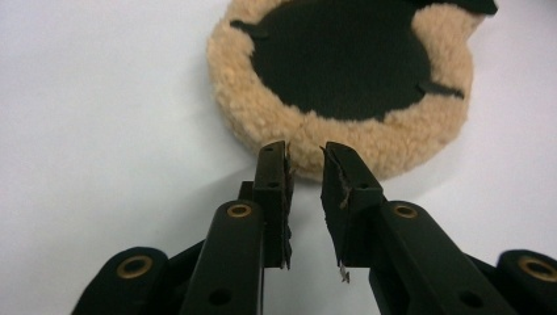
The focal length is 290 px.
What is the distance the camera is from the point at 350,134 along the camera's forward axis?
113mm

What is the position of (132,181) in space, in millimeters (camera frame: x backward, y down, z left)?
(-129, 11, 67)

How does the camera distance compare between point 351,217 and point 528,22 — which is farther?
point 528,22

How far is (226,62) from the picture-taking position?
13.7 cm

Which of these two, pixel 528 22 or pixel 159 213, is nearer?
pixel 159 213

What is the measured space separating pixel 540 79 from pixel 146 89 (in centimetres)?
23.4

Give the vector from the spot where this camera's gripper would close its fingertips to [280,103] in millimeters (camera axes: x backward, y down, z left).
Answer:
(-6, -30, 9)

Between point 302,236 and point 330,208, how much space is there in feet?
0.12

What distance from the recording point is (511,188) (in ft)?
0.45

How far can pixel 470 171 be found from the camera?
5.56 inches

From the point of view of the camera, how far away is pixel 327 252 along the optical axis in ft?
0.39

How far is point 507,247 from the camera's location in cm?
12.4

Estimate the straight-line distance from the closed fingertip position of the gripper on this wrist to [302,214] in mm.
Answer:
22

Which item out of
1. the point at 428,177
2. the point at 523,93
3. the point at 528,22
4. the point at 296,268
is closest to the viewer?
the point at 296,268

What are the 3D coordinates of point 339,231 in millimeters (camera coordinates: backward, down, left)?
(-81, 21, -17)

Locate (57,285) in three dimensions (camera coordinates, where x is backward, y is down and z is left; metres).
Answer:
(-0.108, 0.049, 0.085)

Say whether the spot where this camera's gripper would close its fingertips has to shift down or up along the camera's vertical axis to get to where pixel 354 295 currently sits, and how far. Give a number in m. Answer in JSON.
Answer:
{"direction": "down", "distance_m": 0.047}

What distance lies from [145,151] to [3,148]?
0.07 metres

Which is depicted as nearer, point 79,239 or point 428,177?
point 79,239

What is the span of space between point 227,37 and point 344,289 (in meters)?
0.12

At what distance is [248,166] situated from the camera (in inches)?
5.35

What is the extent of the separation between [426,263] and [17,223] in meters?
0.15

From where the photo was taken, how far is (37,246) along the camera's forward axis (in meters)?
0.11

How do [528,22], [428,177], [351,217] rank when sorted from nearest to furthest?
[351,217], [428,177], [528,22]

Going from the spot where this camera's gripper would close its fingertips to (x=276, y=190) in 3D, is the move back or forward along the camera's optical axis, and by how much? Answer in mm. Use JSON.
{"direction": "back", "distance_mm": 39}

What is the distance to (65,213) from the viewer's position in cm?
12.1

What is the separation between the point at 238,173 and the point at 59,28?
149mm
